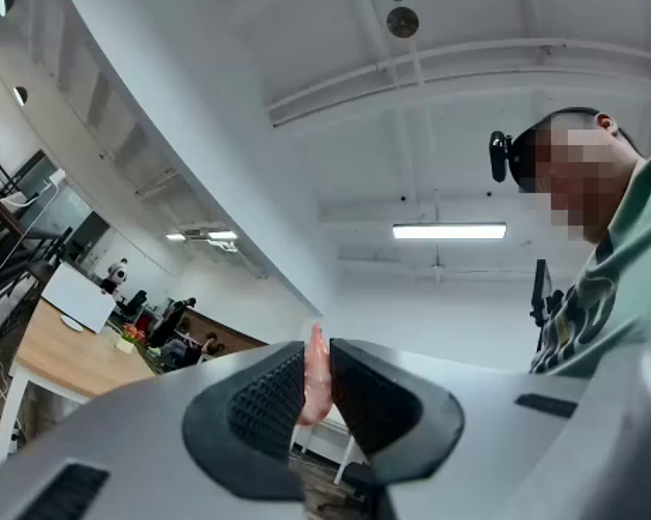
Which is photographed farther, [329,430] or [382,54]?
[329,430]

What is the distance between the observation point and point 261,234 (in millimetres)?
2237

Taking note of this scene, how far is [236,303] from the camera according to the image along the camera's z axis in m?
4.846

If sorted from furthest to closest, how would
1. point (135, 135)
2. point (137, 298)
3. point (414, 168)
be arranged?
point (137, 298), point (135, 135), point (414, 168)

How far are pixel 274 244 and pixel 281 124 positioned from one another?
1.447 metres

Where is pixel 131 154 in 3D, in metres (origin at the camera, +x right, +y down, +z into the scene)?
(-4.809, -2.512, 3.686)

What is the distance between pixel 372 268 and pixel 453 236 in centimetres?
175.8

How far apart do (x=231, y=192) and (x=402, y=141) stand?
186.4cm

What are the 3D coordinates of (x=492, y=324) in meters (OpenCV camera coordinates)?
(2.397, 0.983, 2.644)

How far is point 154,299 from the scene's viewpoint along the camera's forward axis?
563.2 centimetres

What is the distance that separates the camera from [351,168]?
8.401 feet

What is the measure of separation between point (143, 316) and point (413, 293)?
23.400 ft

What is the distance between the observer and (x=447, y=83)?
53.30 inches

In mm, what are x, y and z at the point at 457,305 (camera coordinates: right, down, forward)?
(2000, 718, 3000)

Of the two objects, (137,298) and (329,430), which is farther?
(137,298)

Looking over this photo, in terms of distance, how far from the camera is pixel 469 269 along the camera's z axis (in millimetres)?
2858

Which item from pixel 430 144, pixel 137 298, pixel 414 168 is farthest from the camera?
pixel 137 298

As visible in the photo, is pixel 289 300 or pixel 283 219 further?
pixel 289 300

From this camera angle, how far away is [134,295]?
5.066m

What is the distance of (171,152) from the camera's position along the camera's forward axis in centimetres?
133.4

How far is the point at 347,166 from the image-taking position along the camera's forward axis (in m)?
2.559

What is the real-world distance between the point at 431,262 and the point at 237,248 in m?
3.624

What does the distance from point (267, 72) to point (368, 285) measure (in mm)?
3521
